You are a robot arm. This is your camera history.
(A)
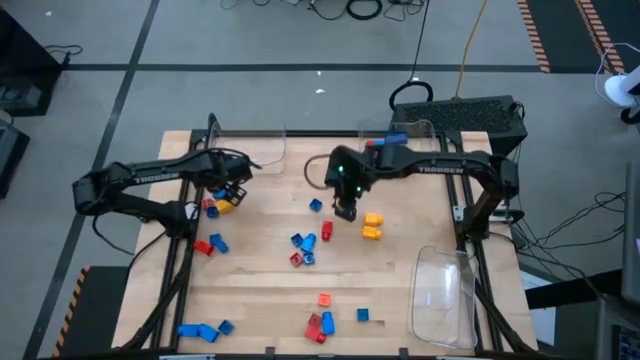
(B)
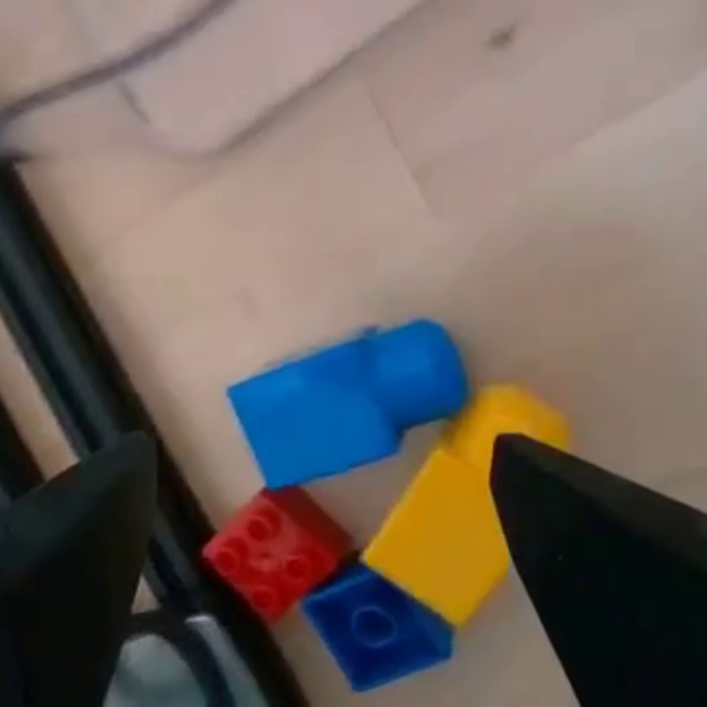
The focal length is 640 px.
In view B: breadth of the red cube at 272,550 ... 36 millimetres.
